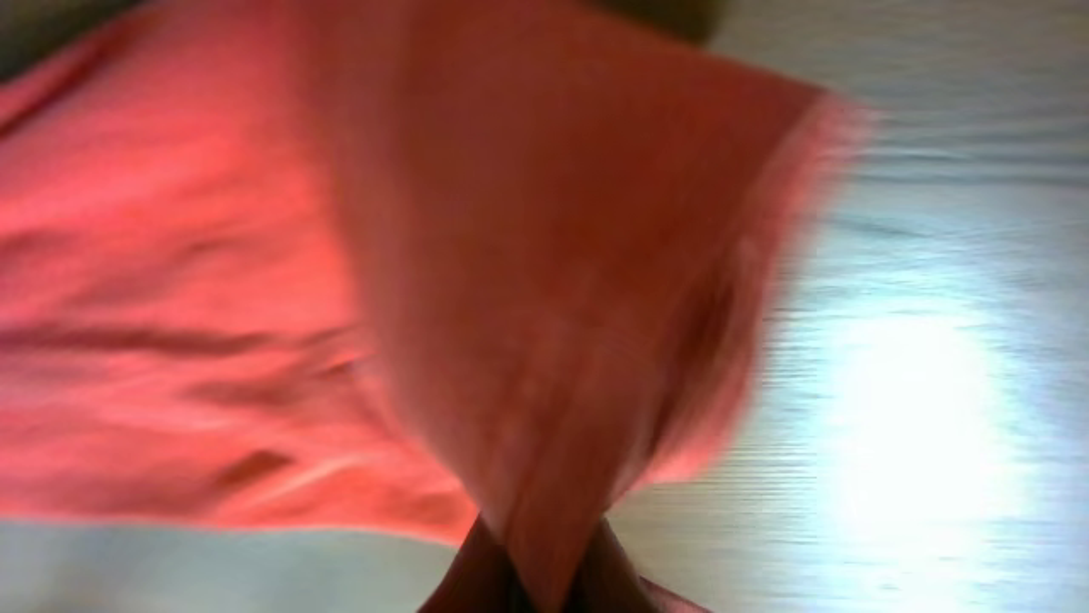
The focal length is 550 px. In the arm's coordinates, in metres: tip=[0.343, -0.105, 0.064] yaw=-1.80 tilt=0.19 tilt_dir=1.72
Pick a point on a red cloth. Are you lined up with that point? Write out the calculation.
Red cloth: pixel (337, 263)
Going straight down, the gripper lands at: (584, 308)
Offset right in the picture ≈ -0.074 m
Offset up in the picture ≈ 0.008 m
Picture right, in the arm's axes = (cos(yaw), sin(yaw)) = (cos(-1.80), sin(-1.80)) = (-0.227, -0.974)
Picture up, in the arm's axes = (-sin(yaw), cos(yaw)) = (0.974, -0.227)
Move = offset right × picture right + offset up × picture up = -0.074 × (-0.227, -0.974) + 0.008 × (0.974, -0.227) = (0.025, 0.070) m
Target = tip + move = (0.343, -0.105) + (0.025, 0.070) = (0.368, -0.035) m
Distance to move = √(0.025² + 0.070²) = 0.074 m
Lined up (within 0.02 m)? 0.074 ≥ 0.02, so no
